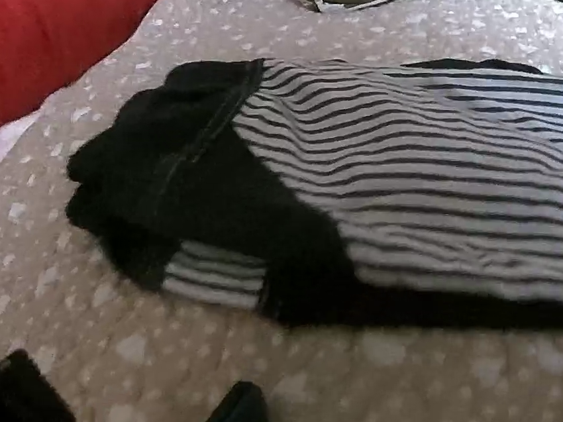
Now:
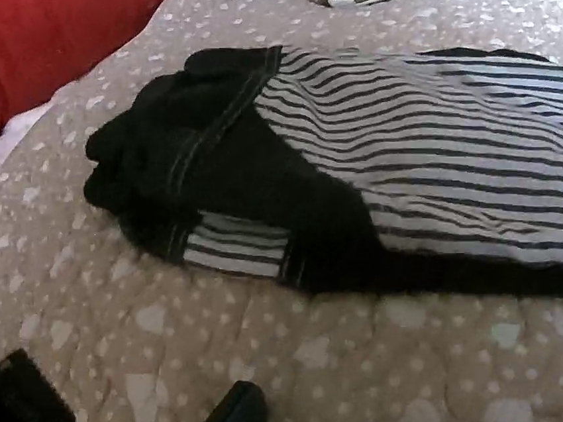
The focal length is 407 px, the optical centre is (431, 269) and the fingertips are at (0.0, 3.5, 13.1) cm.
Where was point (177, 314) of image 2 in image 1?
[157, 344]
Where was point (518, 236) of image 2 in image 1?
[501, 270]
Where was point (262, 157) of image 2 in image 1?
[241, 180]
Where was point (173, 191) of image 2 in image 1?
[150, 214]
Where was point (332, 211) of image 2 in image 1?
[307, 242]
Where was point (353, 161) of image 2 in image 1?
[333, 186]
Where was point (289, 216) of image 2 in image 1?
[266, 247]
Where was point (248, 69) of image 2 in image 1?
[229, 85]
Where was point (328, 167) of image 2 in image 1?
[307, 192]
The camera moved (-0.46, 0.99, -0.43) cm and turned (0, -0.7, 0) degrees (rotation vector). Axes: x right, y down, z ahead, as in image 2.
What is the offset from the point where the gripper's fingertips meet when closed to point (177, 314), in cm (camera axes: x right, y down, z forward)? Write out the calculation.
Same point in image 1: (157, 344)
Lens distortion: too large to triangulate
Depth ≈ 12.0 cm
Right of the camera ≈ -8.8 cm
Down from the camera ≈ 1.5 cm
From the fingertips = (right, down, depth) - fingertips = (-8.8, 1.5, 12.0) - (0.0, 3.5, 13.1) = (-8.8, -2.0, -1.1) cm
Would the fingertips close on that exact spot? no
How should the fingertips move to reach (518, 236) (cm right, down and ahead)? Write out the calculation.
Same point in image 1: (501, 270)
Lens distortion: small
Without the rotation = (501, 270) rotated by (0, 0.7, 0) degrees = (506, 270)
Disparity in y = 270 - 236 = 34 px
Pixels from centre = 270 - 269 = 1 px
Depth = (focal length · move down - pixels from centre · move ahead) / disparity = (407 · 0.99 - 1 · (-0.43)) / 34 = (402.93 - (-0.43)) / 34 = 403.36 / 34 = 11.9 cm
Right of the camera = (x - centre x) · depth / focal length = (518 - 431) · 11.9 / 407 = 2.5 cm
Down from the camera = (y - centre y) · depth / focal length = (236 - 269) · 11.9 / 407 = -1.0 cm
From the fingertips = (right, down, depth) - fingertips = (2.5, -1.0, 11.9) - (0.0, 3.5, 13.1) = (2.5, -4.5, -1.2) cm
Would the fingertips close on that exact spot? no
